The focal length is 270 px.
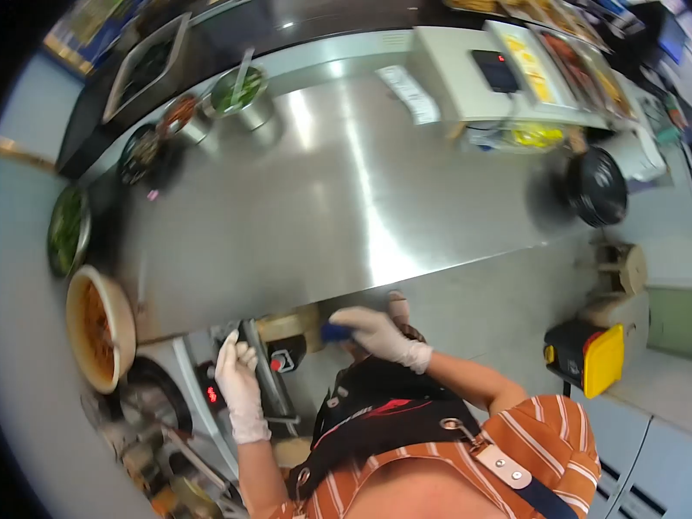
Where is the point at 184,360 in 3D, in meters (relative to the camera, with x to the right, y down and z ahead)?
(-0.432, 0.253, 0.564)

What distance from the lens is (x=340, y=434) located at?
297mm

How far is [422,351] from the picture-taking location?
1.381 ft

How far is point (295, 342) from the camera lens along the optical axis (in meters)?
1.110

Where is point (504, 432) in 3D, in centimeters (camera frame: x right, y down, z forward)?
(15.4, 17.5, 18.9)

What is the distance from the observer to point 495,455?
0.172 metres

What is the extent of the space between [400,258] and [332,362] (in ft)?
2.109

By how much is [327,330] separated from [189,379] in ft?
1.412

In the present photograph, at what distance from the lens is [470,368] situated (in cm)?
39.3

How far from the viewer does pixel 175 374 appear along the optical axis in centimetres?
55.7

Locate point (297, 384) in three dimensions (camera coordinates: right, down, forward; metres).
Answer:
(-0.282, 0.670, 1.321)

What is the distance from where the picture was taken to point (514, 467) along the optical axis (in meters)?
0.146

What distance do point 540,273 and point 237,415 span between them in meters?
1.535

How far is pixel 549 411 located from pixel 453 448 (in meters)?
0.114

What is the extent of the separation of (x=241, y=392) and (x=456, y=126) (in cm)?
66.0

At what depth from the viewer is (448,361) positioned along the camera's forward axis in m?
0.420

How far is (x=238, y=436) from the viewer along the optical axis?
327mm
